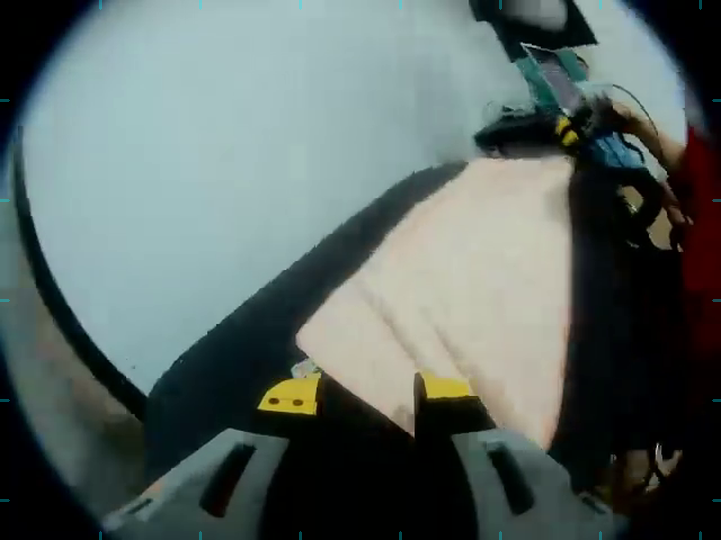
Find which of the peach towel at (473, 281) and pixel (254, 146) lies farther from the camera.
Pixel (254, 146) sits farther back.
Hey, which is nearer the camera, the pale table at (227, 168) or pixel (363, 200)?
Pretty sure it's the pale table at (227, 168).
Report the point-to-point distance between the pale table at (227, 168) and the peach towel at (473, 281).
That's roughly 0.599m.
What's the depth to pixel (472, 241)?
Maybe 0.334m.
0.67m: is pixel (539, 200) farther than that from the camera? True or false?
False.
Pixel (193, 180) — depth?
Its depth is about 0.440m.
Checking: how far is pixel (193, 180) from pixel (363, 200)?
Around 0.530m, point to point.
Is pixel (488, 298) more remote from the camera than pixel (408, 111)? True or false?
False.
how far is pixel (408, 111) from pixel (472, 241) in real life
Somewhere around 0.802m.
